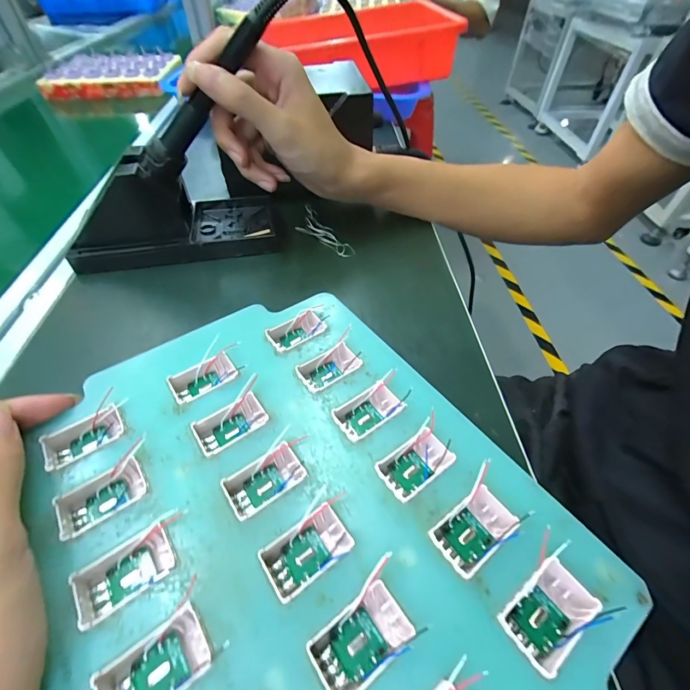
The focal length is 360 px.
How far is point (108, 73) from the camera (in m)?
0.63
